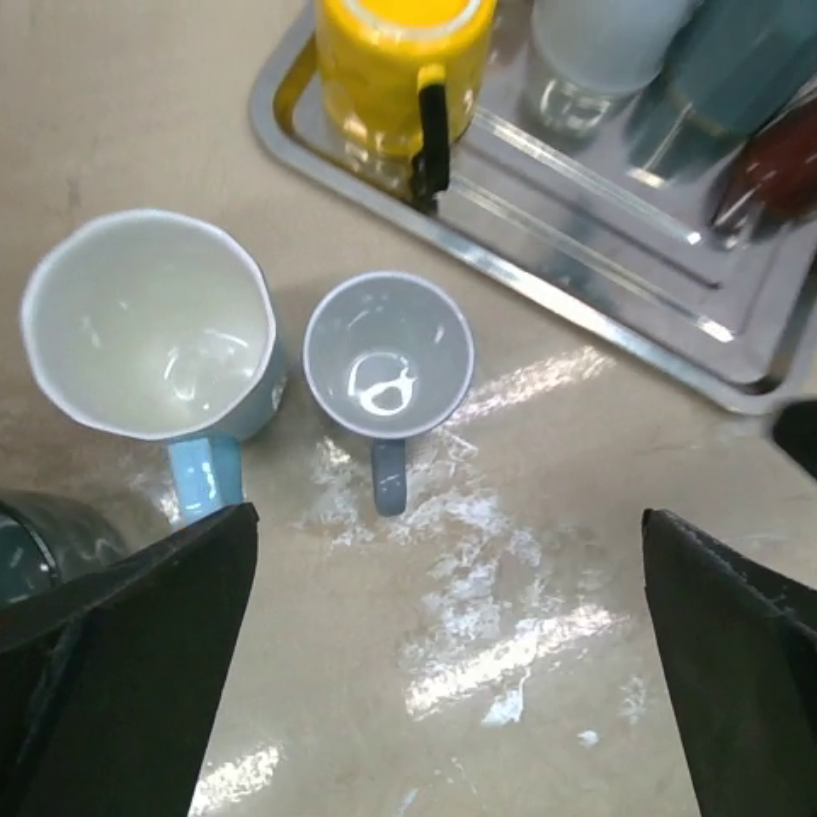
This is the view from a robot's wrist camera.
(1) Once the photo is flipped top to bottom, which side of the frame holds the light blue mug at 150,324, right or left?
Solution: left
(2) Seen from the wrist camera, if the arm fetches the light blue mug at 150,324 and brings it back to the gripper's starting point, is the trip back a move to the left?
Solution: no
